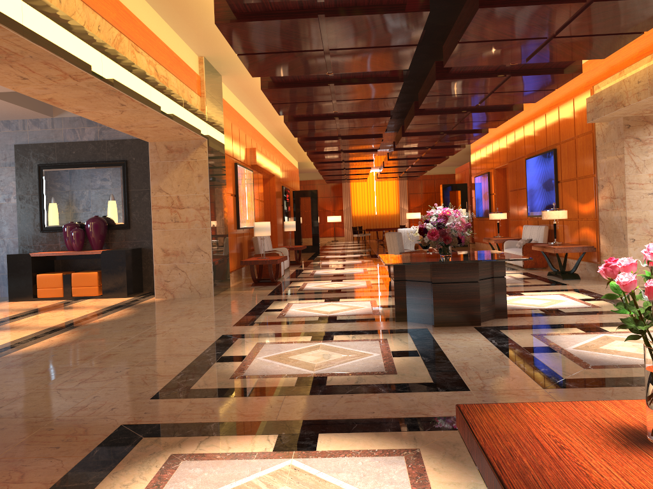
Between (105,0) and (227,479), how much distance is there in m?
5.23

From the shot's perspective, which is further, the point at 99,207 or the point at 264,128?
the point at 264,128

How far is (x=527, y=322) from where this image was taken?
637 cm

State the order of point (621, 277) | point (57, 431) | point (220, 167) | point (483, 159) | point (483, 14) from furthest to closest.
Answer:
1. point (483, 159)
2. point (220, 167)
3. point (483, 14)
4. point (57, 431)
5. point (621, 277)

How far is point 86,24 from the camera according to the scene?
5585mm

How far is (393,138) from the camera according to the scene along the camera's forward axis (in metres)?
20.7

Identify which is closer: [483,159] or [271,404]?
[271,404]

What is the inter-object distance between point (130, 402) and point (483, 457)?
10.1 feet

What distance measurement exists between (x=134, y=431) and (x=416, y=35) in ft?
16.2

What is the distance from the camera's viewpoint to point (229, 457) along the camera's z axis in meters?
3.00

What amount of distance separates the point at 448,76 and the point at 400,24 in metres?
2.73

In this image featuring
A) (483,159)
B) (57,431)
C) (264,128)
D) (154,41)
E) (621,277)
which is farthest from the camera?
(483,159)

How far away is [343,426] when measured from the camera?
3.39m

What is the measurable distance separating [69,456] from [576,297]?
702 cm

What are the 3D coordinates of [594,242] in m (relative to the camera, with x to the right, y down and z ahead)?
(4.90, 0.37, 10.33)

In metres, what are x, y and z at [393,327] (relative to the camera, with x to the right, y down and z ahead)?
(0.76, 1.20, 6.39)

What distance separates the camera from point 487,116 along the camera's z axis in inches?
465

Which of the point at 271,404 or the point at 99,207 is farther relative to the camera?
the point at 99,207

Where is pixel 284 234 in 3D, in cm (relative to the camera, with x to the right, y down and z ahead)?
(-154, 47, 2077)

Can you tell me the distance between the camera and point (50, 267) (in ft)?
35.6

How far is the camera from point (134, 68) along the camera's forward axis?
654 cm

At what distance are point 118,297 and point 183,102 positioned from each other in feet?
12.8

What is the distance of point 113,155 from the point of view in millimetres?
10945
